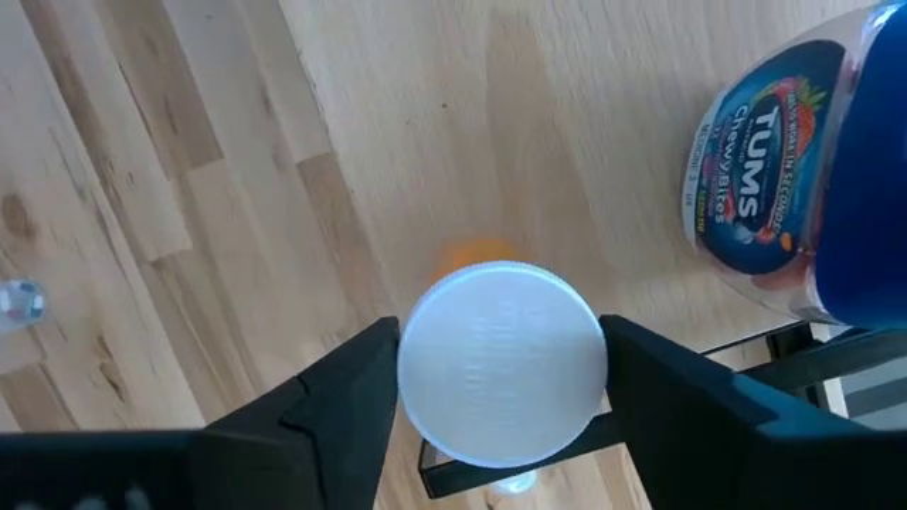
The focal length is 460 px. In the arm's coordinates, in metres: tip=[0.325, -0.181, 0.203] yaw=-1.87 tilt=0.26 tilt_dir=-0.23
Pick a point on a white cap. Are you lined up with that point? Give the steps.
White cap: at (502, 369)
Going straight down, the gripper lands at: (506, 333)
Offset right in the image ~ -0.002 m
Offset up in the image ~ -0.004 m
Image right, in the arm's axes = (cos(yaw), sin(yaw)) = (cos(-1.87), sin(-1.87)) = (-0.295, -0.956)
Image up, in the arm's axes = (-sin(yaw), cos(yaw)) = (0.956, -0.295)
Move = offset right * image right + offset up * image up = -0.002 * (-0.295, -0.956) + (-0.004) * (0.956, -0.295) = (-0.003, 0.003) m
New position = tip + move = (0.325, -0.181) + (-0.003, 0.003) = (0.322, -0.178) m
Distance to move = sqrt((-0.003)**2 + 0.003**2) = 0.004 m
Lined up (within 0.02 m)? 0.004 < 0.02, so yes
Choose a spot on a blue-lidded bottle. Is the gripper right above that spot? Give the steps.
Blue-lidded bottle: at (795, 184)
Going straight down, the gripper lands at: (506, 333)
Offset right in the image ~ 0.066 m
Offset up in the image ~ 0.035 m
Image right, in the arm's axes = (cos(yaw), sin(yaw)) = (cos(-1.87), sin(-1.87)) = (-0.295, -0.956)
Image up, in the arm's axes = (-sin(yaw), cos(yaw)) = (0.956, -0.295)
Move = offset right * image right + offset up * image up = 0.066 * (-0.295, -0.956) + 0.035 * (0.956, -0.295) = (0.014, -0.073) m
New position = tip + move = (0.325, -0.181) + (0.014, -0.073) = (0.339, -0.254) m
Distance to move = sqrt(0.014**2 + (-0.073)**2) = 0.074 m
Lined up (within 0.02 m)? 0.074 >= 0.02, so no
